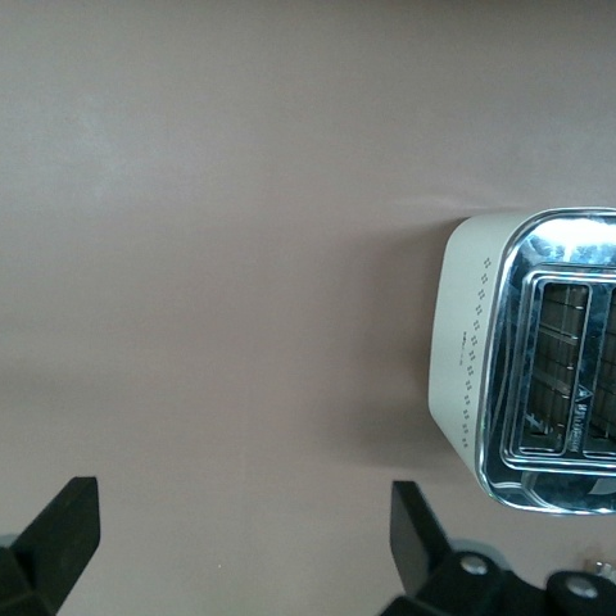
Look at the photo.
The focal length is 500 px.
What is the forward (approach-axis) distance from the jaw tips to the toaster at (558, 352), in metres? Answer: ~0.243 metres
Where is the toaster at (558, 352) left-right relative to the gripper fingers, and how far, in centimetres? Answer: 24.2 centimetres right
